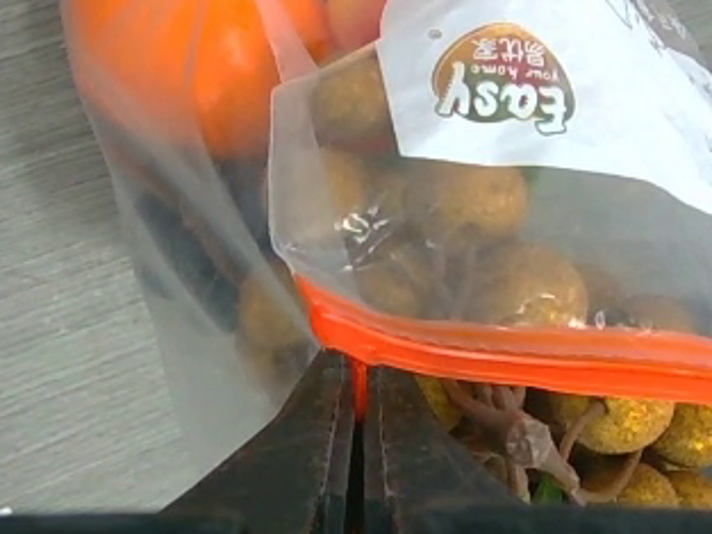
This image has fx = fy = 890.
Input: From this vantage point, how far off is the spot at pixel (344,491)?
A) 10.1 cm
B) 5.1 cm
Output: A
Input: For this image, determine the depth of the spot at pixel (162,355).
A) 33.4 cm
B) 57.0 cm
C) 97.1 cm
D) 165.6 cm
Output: A
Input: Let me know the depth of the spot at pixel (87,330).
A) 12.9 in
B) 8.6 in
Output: A
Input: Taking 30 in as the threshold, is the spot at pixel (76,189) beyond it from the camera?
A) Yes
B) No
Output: B
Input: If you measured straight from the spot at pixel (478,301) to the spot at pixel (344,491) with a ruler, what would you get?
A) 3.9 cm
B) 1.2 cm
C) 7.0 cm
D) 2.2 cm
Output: A
